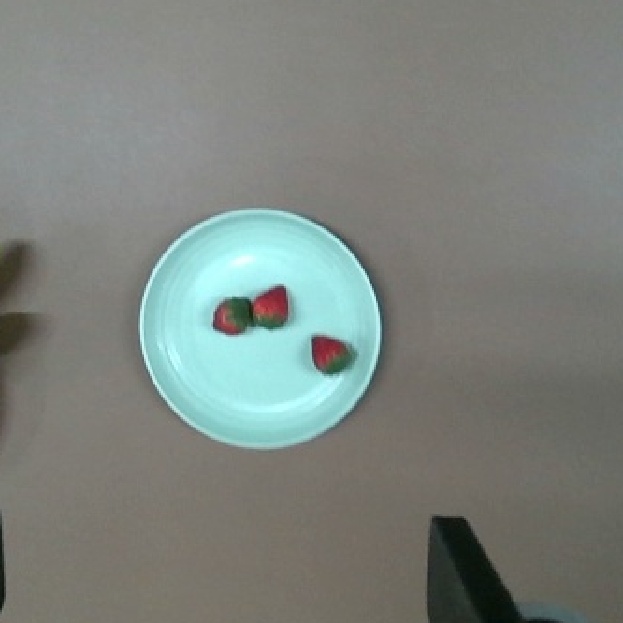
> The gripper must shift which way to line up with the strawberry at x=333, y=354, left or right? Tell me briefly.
Right, judging by the image.
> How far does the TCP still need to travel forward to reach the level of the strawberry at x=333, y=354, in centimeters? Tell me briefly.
Close to 41.6 centimetres.
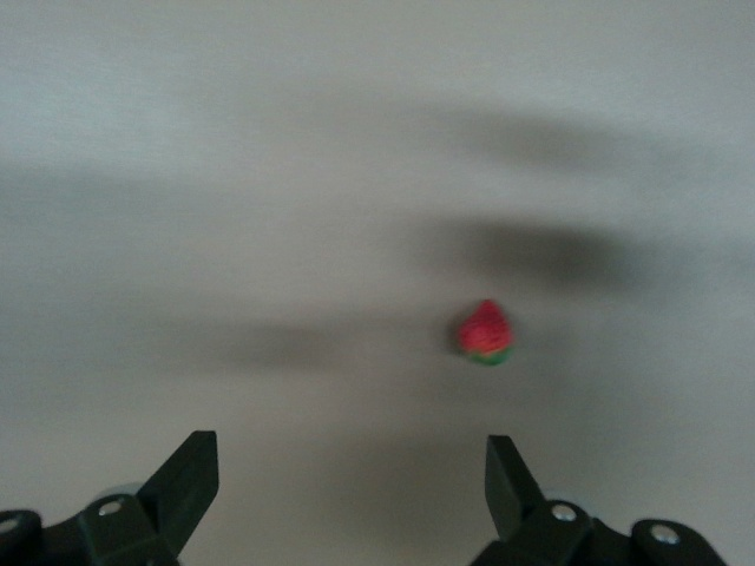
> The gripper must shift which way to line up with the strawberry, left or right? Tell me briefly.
Right, judging by the image.
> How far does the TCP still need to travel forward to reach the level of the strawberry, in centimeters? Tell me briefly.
Close to 10.9 centimetres.
